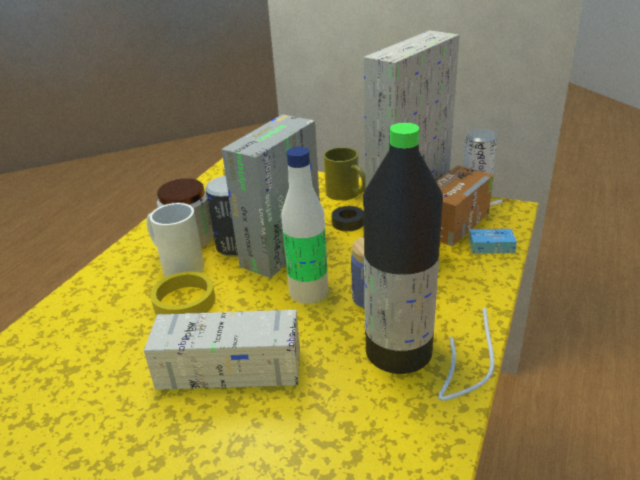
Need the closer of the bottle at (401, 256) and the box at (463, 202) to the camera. the bottle
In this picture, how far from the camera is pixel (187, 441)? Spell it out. six hundred seventy-one millimetres
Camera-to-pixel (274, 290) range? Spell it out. nine hundred one millimetres
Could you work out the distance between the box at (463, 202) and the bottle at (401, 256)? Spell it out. three hundred forty-seven millimetres
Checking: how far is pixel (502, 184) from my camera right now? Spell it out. one thousand four hundred fourteen millimetres
